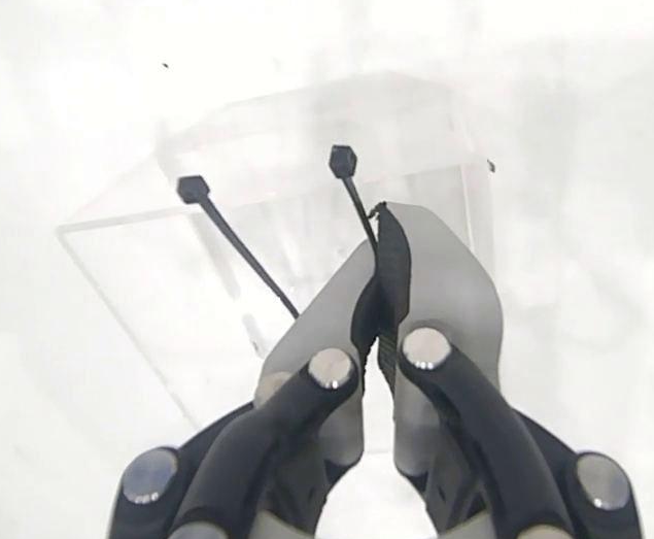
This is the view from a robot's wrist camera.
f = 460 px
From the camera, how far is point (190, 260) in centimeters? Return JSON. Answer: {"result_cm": 16.6}
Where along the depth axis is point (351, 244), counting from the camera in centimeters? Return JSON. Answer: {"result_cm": 14.9}
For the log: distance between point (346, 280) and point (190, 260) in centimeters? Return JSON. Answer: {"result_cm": 7.6}
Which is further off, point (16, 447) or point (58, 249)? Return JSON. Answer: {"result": "point (16, 447)"}
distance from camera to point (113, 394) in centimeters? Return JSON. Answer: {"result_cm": 22.2}
